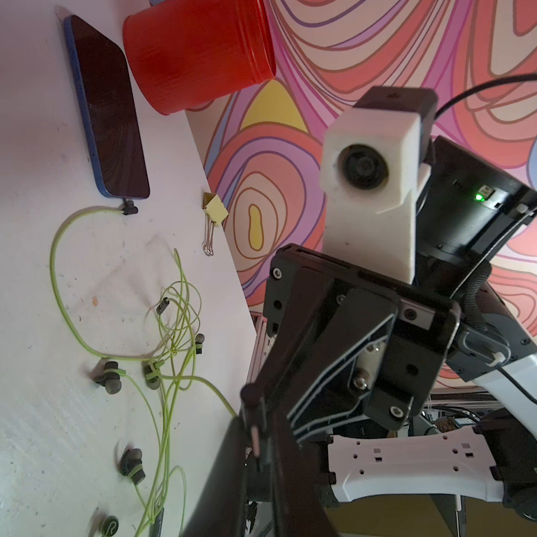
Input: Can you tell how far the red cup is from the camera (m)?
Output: 0.326
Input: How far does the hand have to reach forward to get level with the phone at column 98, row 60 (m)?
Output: 0.269
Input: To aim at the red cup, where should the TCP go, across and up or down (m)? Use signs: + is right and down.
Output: -0.065, -0.139
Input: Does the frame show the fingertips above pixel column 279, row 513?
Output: yes
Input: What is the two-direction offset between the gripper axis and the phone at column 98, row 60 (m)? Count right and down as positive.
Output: -0.148, -0.121
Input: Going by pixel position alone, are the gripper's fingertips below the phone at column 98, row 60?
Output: yes
